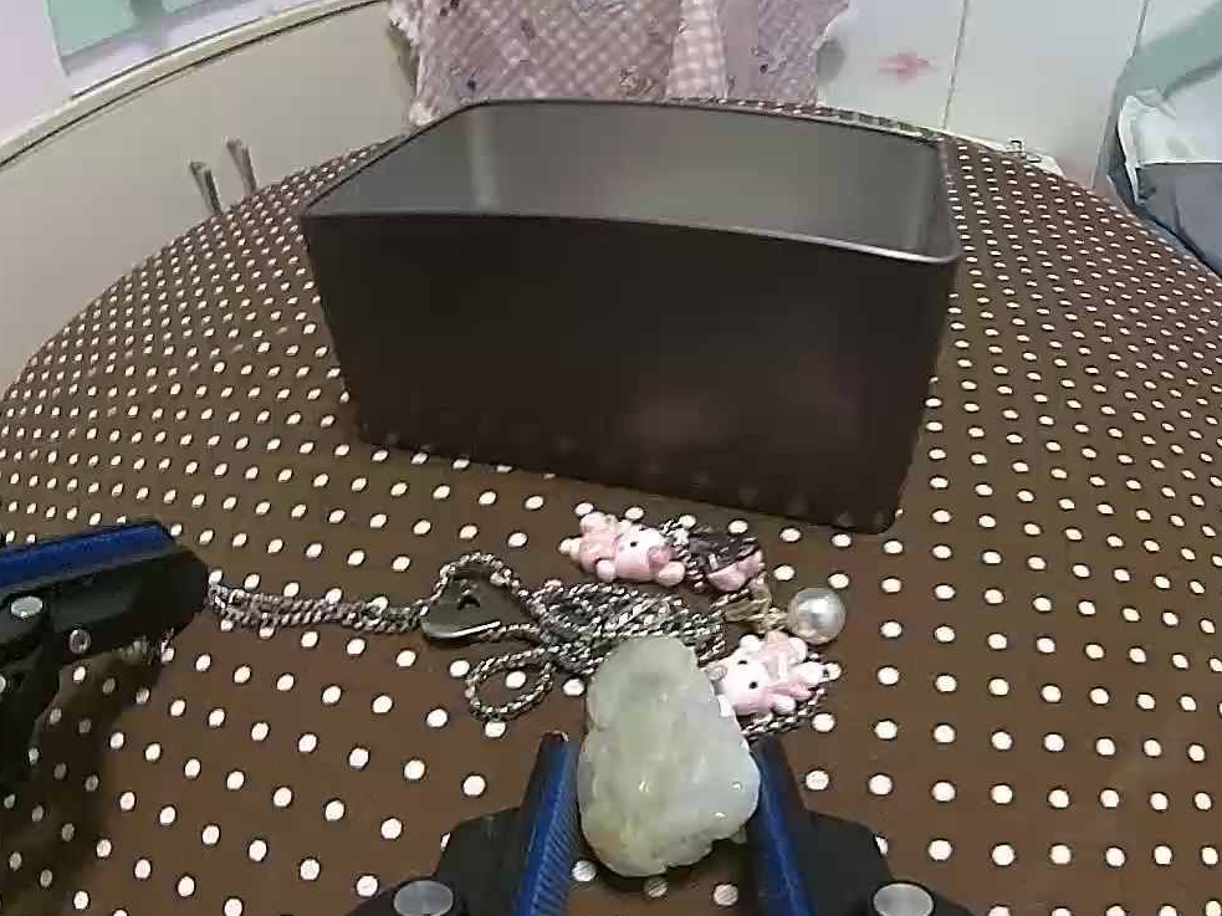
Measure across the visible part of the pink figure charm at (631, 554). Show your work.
Physical size ≈ 2.5 cm
Endpoints: (576, 538), (685, 571)
Apparent size = √((685 − 576)² + (571 − 538)²) = 114 px
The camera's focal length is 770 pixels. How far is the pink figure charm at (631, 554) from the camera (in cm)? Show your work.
Distance from the camera = focal length × physical size / apparent size = 770 × 2.5 / 114 = 16.9 cm
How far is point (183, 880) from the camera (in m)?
0.11
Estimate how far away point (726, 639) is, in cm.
15.1
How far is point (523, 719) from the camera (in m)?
0.14
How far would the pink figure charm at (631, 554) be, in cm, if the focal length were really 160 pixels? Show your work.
Distance from the camera = focal length × physical size / apparent size = 160 × 2.5 / 114 = 3.5 cm
